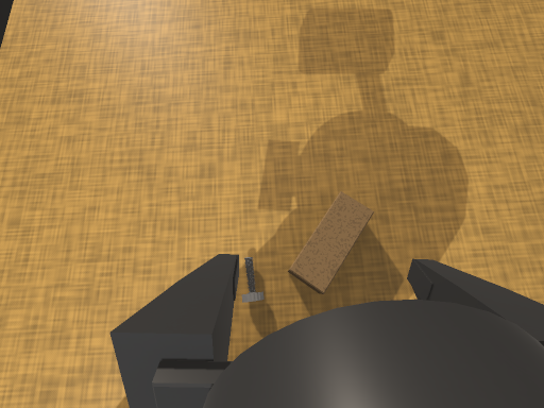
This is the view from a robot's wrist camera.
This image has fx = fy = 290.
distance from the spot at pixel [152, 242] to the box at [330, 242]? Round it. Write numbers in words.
Five inches.
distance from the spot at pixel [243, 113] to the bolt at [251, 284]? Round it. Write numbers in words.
Five inches.
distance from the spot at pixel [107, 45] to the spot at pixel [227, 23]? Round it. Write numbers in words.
Four inches.
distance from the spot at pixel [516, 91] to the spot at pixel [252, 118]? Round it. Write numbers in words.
Nine inches.
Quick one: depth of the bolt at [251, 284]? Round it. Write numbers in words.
Seven inches.
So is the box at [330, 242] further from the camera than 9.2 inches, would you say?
No.
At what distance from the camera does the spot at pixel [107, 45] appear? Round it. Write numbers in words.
Ten inches.
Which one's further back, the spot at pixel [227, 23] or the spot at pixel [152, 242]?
The spot at pixel [227, 23].
